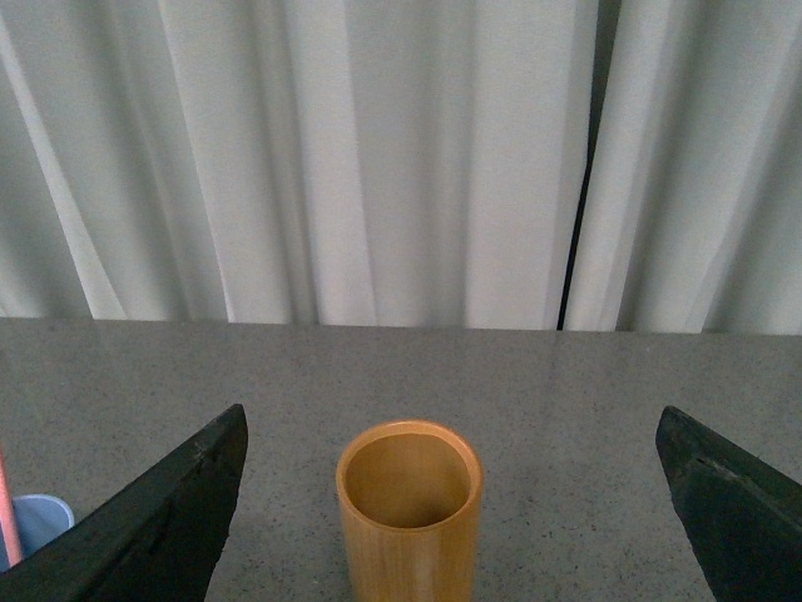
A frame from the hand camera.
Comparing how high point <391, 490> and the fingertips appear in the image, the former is lower.
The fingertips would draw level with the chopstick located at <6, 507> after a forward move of 11 centimeters.
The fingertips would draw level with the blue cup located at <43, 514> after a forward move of 12 centimeters.
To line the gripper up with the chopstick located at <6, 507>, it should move 23 centimeters to the left and 17 centimeters down.
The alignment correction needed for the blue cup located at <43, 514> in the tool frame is 22 centimeters to the left and 19 centimeters down.
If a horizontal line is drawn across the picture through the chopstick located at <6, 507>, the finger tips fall above it.
